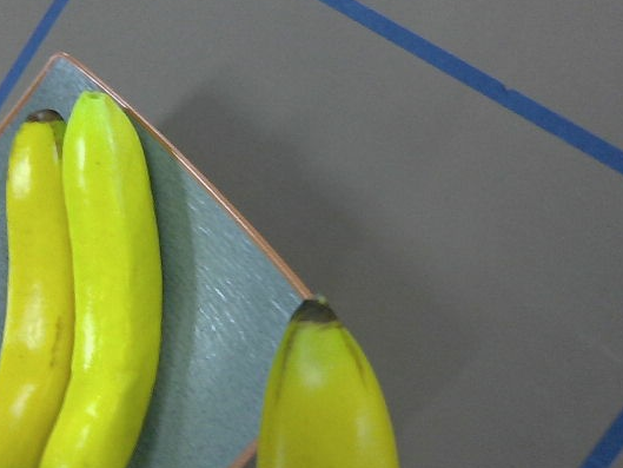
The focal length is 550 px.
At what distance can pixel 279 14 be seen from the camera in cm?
32.4

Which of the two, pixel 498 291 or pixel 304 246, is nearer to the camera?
pixel 498 291

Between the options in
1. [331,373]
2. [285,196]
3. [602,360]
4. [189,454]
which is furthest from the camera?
[285,196]

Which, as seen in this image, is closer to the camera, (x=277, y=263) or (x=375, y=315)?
(x=277, y=263)

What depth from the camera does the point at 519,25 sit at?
0.29m

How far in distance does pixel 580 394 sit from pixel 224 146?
0.752 feet

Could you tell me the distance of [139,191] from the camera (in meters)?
0.24

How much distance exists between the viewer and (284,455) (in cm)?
14.0

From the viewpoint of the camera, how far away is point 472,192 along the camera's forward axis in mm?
288

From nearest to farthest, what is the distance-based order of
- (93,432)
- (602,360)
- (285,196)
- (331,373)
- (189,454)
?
(331,373)
(93,432)
(189,454)
(602,360)
(285,196)

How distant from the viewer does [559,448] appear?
0.870 feet

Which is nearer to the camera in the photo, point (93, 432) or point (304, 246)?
point (93, 432)

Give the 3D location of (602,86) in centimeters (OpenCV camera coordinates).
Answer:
(14.5, -7.3, 28.0)

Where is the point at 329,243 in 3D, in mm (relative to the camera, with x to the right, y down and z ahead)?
(10, 5, 302)

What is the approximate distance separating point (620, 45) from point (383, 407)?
0.775 ft

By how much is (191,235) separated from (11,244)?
8.5 centimetres

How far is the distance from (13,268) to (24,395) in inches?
2.30

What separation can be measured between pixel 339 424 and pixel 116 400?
0.13m

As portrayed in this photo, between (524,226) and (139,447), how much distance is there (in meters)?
0.22

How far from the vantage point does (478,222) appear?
0.29m

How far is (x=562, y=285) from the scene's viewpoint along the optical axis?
274 mm

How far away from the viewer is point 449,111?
296 millimetres

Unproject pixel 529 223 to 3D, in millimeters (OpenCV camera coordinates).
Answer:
(110, -5, 280)
